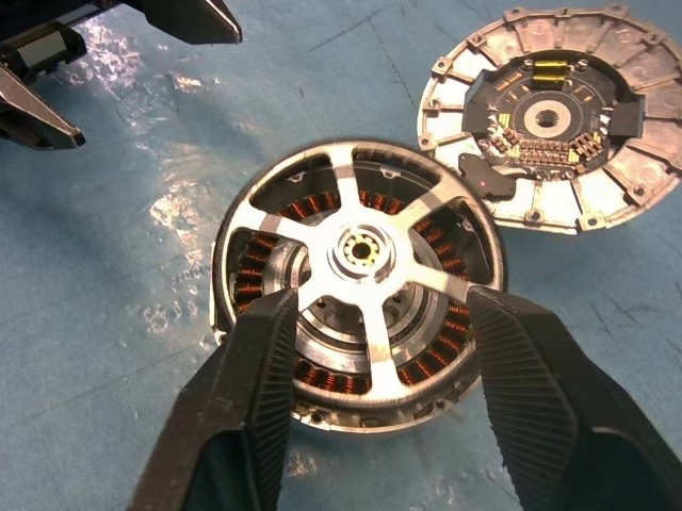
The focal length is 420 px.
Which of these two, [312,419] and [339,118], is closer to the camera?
[312,419]

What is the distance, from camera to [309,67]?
236 mm

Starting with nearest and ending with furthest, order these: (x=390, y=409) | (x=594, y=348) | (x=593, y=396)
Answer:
(x=593, y=396) < (x=390, y=409) < (x=594, y=348)

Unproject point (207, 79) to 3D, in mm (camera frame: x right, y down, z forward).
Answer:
(-70, -96, 224)

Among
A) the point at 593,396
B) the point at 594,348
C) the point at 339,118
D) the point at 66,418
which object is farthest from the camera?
the point at 339,118

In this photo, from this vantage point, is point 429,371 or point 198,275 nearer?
point 429,371

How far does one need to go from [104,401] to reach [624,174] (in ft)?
0.65

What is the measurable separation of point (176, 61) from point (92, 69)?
0.04m

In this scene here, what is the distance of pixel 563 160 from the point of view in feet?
0.49

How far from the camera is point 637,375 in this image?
0.533ft

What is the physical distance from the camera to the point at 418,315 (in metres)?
0.13

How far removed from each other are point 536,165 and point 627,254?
0.253ft

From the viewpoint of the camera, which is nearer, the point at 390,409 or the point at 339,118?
the point at 390,409

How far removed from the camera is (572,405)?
6.2 centimetres

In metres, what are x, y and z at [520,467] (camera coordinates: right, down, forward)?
(0.033, 0.039, 0.075)

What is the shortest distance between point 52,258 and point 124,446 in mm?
81

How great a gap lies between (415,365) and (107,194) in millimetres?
151

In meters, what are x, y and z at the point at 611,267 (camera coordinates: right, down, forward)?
(0.122, 0.005, 0.186)

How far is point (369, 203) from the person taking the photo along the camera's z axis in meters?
0.14

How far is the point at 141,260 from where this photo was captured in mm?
170

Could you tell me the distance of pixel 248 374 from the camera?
6.8 centimetres

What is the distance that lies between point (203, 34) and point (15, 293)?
12.6 cm

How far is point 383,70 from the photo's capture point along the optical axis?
23.9cm
